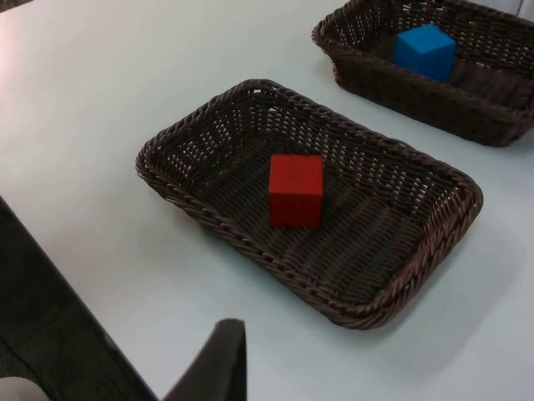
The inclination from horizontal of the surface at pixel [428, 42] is 2°.
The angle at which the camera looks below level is 47°.
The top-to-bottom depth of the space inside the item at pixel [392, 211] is 56 millimetres.
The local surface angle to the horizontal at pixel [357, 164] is 73°.
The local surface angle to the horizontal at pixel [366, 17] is 70°.
